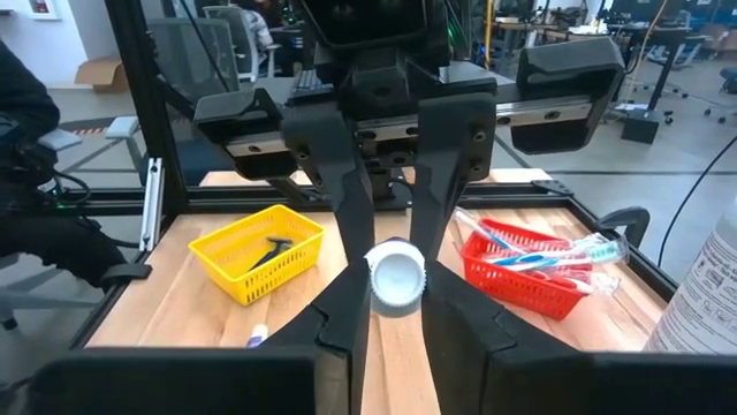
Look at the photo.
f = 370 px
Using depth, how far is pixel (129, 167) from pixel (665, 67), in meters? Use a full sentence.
Going straight from pixel (129, 167) to pixel (665, 67) covers 5.31 m.
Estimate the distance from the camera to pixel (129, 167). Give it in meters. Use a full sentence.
The image puts pixel (129, 167) at a depth of 2.85 m.
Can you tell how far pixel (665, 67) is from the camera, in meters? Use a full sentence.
The scene depth at pixel (665, 67) is 3.98 m.
